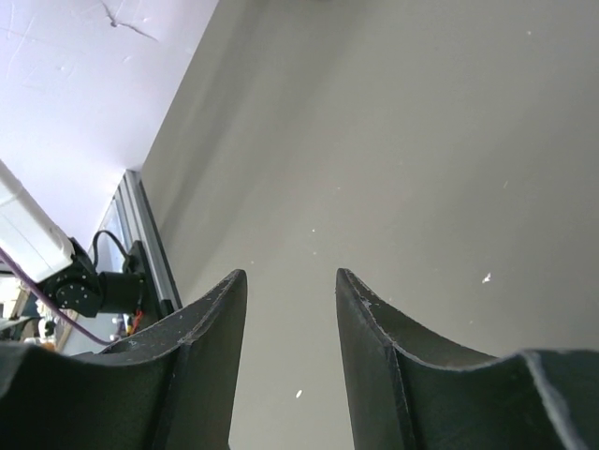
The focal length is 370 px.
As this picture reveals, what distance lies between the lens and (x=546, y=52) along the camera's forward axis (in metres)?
0.223

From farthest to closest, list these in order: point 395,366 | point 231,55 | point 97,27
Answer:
point 97,27, point 231,55, point 395,366

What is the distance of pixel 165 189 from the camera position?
0.609 meters

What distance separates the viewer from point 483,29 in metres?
0.254

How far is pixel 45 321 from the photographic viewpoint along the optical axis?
3.256 feet

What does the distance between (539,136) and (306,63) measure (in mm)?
254

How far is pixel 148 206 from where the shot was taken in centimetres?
67.3

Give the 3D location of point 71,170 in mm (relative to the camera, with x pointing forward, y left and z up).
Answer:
(721, 452, 115)

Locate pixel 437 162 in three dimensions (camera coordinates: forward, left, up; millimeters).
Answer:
(263, -99, 47)

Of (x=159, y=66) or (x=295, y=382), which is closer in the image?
(x=295, y=382)

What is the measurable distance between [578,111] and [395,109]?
0.126 m

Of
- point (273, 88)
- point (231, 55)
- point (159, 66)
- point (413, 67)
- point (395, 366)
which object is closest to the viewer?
point (395, 366)

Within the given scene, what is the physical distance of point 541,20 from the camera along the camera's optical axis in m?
0.228

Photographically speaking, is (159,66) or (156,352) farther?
(159,66)

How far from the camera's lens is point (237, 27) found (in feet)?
1.710

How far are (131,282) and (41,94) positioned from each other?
1.204 feet

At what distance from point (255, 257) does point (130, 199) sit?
16.97 inches

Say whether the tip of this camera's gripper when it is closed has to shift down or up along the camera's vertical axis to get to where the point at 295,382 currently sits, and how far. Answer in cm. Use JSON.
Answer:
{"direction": "down", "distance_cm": 11.6}

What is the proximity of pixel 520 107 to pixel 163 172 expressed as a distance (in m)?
0.549

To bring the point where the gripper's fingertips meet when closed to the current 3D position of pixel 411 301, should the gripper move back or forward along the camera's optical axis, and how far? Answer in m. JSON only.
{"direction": "forward", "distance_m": 0.110}

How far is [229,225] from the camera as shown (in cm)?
44.7

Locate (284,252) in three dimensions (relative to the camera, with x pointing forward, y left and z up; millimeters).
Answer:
(366, 15, -24)

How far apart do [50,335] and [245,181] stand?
820 mm

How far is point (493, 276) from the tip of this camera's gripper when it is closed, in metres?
0.143

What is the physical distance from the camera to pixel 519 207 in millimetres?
219

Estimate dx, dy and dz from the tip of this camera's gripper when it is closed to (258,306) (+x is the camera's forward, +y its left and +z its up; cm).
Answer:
(23.0, 3.8, -6.0)

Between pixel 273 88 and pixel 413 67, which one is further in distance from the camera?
pixel 273 88
